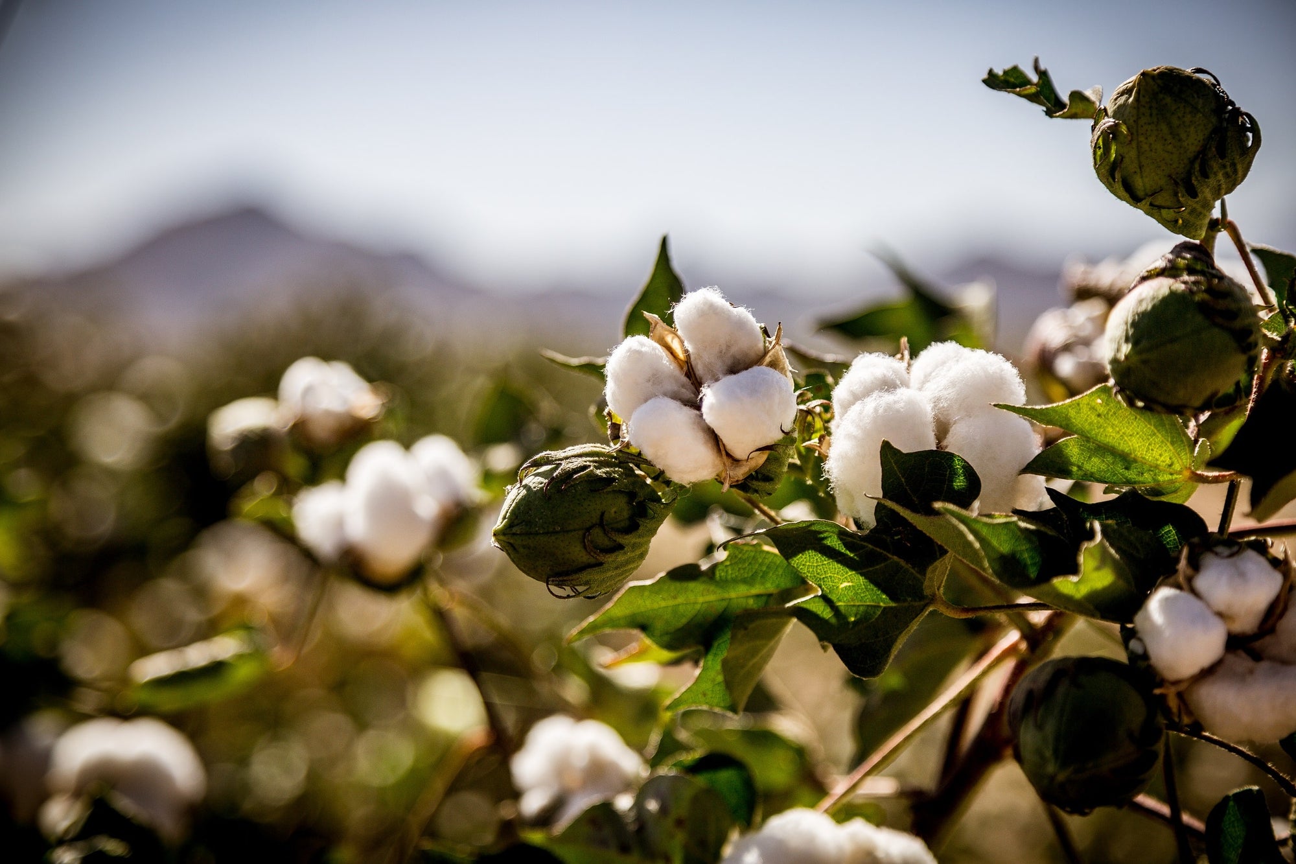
* **the green foliage located at (1116,446) depth (from camera) (centimeters):** 26.4
* **the green leaf located at (700,598) depth (from camera) (centimeters):** 29.7
* **the plant twig located at (924,719) depth (from camera) (centimeters):** 29.5
* **the cotton plant located at (933,423) depth (from camera) (centimeters):** 27.7
* **the blurred cotton boll located at (825,840) depth (from camera) (centimeters):** 30.6
* **the seed pod located at (583,518) depth (from camera) (centimeters):** 26.4
